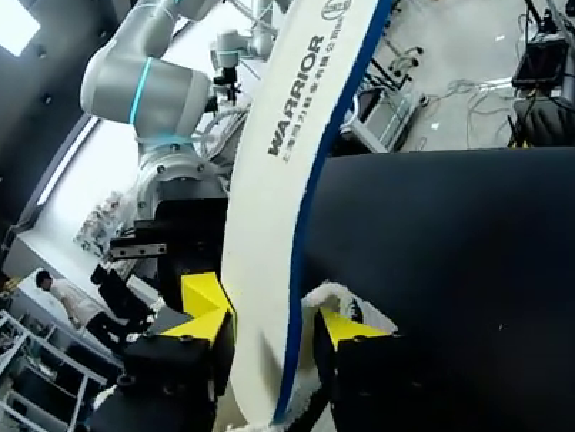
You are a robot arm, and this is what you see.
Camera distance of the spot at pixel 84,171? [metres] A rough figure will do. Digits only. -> 3.76
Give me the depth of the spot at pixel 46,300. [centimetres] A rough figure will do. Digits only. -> 292
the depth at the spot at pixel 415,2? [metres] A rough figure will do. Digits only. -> 3.43
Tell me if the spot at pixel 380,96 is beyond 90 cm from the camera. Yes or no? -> yes
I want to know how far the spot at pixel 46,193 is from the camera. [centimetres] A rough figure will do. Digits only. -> 360
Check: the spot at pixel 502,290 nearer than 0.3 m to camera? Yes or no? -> yes
